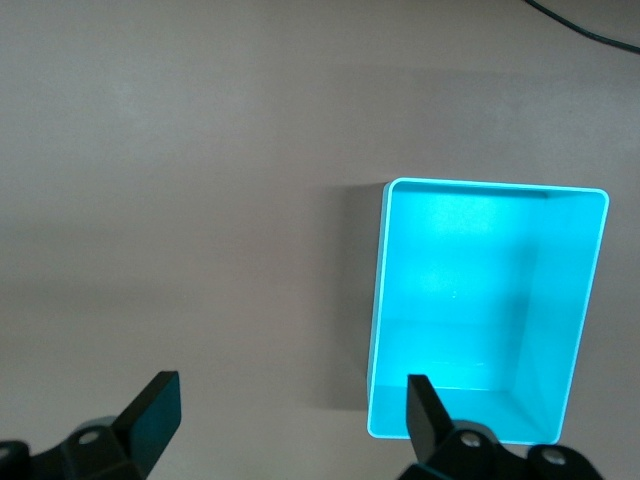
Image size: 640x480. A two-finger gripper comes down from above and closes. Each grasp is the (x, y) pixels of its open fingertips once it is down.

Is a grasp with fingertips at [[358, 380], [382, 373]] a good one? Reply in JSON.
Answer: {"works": true}

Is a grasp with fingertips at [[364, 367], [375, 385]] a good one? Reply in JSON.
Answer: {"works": false, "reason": "finger_hits_object"}

